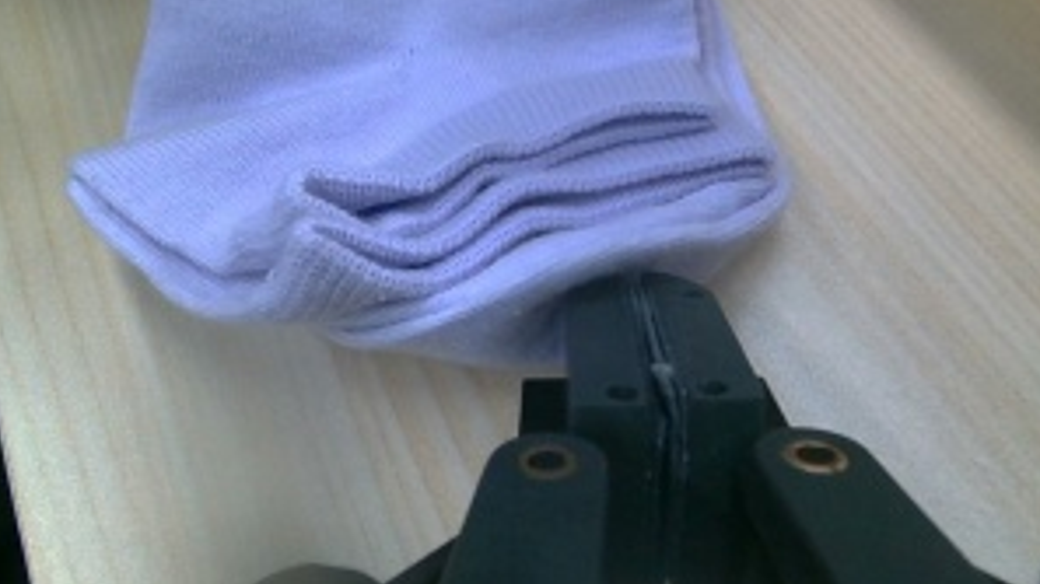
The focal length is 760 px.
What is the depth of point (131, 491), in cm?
11.4
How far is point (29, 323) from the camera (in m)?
0.13
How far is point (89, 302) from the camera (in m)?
0.13
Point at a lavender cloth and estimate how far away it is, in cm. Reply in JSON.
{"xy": [446, 131], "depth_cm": 10.1}
